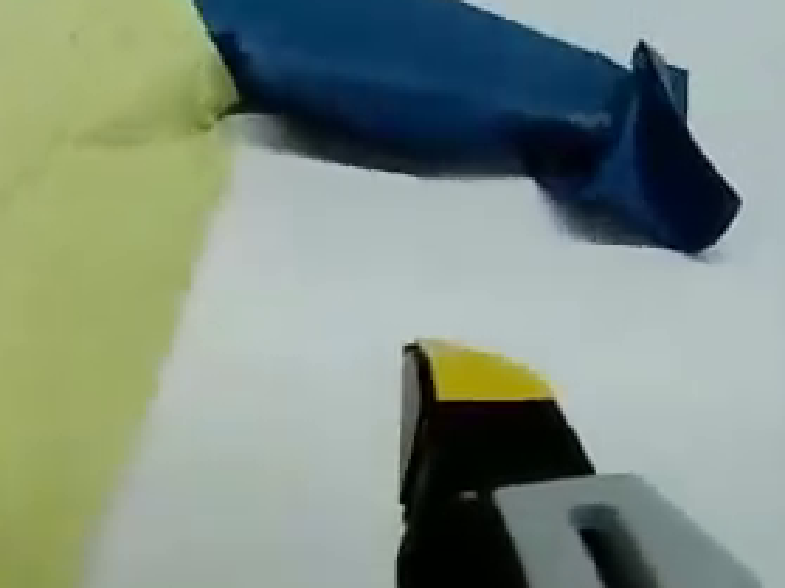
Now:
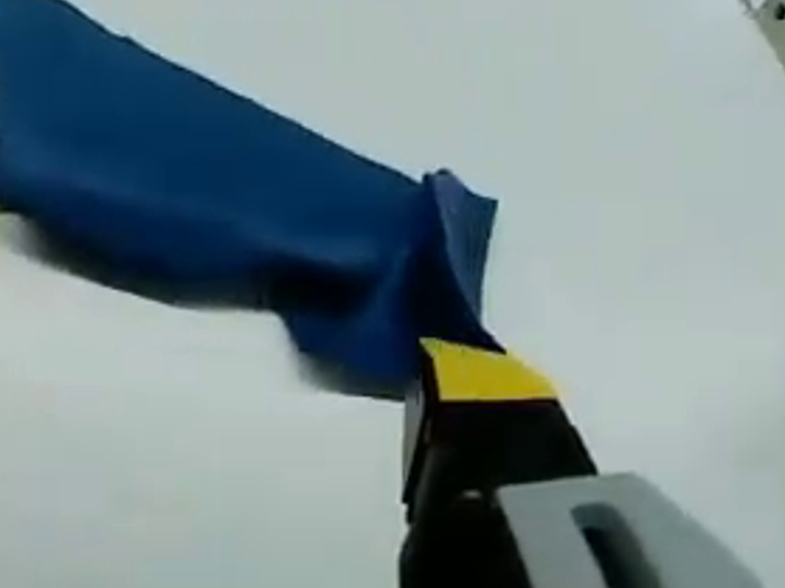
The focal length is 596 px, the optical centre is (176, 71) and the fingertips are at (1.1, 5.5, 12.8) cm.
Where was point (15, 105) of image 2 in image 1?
[229, 16]
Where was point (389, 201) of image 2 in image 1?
[602, 74]
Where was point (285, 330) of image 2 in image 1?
[540, 191]
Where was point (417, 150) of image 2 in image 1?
[603, 32]
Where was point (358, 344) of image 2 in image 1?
[609, 197]
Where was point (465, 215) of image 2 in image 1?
[672, 80]
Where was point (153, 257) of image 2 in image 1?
[408, 138]
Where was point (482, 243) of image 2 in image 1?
[684, 105]
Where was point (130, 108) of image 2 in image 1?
[350, 9]
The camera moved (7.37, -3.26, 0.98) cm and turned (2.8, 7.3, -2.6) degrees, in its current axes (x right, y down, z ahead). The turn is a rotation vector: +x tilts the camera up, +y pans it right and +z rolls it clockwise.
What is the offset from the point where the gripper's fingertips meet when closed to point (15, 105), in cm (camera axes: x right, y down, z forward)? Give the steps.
Same point in image 1: (229, 16)
Lens distortion: small
With the camera's turn undone = (229, 16) rotated by (-2.8, -7.3, 2.6) degrees = (155, 46)
Parallax in x = 155 - 15 = 140 px
Pixels from centre = 155 - 176 = -21 px
Depth = (focal length × move right - pixels from centre × move ahead) / parallax = (596 × 7.37 - (-21) × 0.98) / 140 = (4392.52 - (-20.58)) / 140 = 4413.1 / 140 = 31.5 cm
Right of the camera ≈ -8.7 cm
Down from the camera ≈ 1.8 cm
From the fingertips = (right, down, depth) - fingertips = (-8.7, 1.8, 31.5) - (1.1, 5.5, 12.8) = (-9.8, -3.7, 18.7) cm
Would closing now pinch that exact spot? no
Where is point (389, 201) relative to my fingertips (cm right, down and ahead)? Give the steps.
Same point in image 1: (602, 74)
Lens distortion: too large to triangulate
Depth by eye ≈ 23.5 cm
Right of the camera ≈ 9.0 cm
Down from the camera ≈ 5.4 cm
From the fingertips = (right, down, depth) - fingertips = (9.0, 5.4, 23.5) - (1.1, 5.5, 12.8) = (7.9, -0.1, 10.7) cm
Would closing now pinch that exact spot? no
